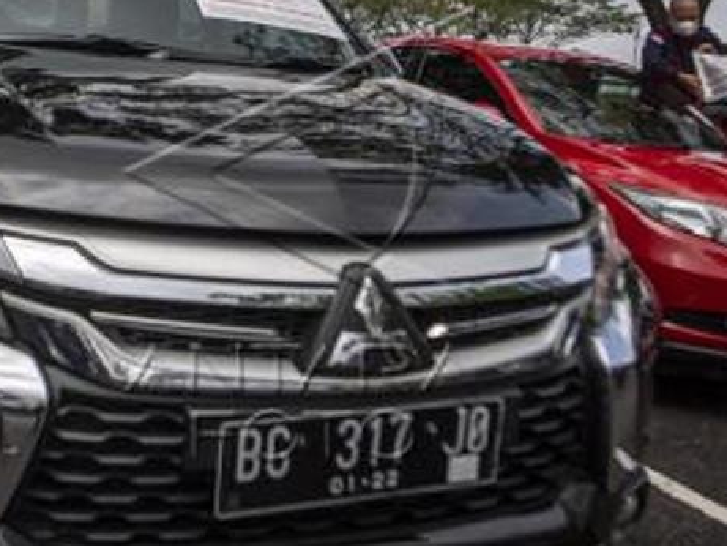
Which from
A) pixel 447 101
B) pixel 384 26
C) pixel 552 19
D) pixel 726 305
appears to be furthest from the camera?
pixel 552 19

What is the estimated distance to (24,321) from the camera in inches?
73.7

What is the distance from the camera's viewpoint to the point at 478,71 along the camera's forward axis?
20.3 feet

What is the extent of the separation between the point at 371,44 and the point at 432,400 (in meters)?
1.81

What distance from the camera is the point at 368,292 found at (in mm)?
2036

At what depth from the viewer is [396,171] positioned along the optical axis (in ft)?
7.61

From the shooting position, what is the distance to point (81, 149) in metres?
2.10

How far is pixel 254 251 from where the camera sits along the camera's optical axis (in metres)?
2.00

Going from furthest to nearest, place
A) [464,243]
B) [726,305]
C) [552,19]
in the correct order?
[552,19], [726,305], [464,243]

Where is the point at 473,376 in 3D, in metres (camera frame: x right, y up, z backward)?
(0.18, -0.17, -2.12)

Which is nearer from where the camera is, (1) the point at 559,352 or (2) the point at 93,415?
(2) the point at 93,415

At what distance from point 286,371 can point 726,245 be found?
3.28 metres

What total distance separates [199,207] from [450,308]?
45cm

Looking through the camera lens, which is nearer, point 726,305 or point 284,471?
point 284,471

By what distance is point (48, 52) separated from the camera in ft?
9.32

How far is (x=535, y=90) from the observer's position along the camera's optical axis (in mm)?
6012

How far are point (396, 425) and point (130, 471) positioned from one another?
0.43 metres

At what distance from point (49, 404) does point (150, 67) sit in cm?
121

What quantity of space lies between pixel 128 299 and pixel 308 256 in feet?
0.99

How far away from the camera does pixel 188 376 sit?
75.2 inches

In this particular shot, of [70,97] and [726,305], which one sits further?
[726,305]

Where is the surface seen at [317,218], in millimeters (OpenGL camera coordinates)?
(-74, 88, -2081)

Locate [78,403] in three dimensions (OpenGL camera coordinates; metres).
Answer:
(-0.42, -0.19, -1.87)
